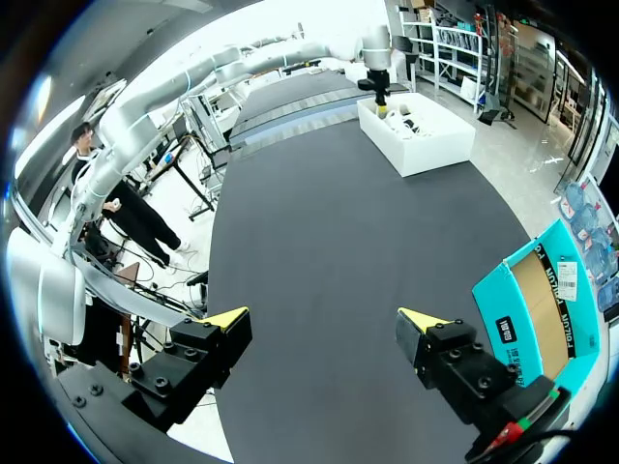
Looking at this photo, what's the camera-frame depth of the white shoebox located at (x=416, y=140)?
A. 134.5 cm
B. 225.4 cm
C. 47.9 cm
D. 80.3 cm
C.
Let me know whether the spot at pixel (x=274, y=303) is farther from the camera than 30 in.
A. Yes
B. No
B.
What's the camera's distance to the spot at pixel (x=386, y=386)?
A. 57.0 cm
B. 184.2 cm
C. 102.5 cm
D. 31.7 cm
D.
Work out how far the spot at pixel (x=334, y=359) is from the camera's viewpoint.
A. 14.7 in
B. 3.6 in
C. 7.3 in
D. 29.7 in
A.
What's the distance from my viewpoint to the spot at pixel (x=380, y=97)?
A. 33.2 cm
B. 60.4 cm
B.
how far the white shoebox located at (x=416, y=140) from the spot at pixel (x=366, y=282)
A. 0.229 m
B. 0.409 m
B.
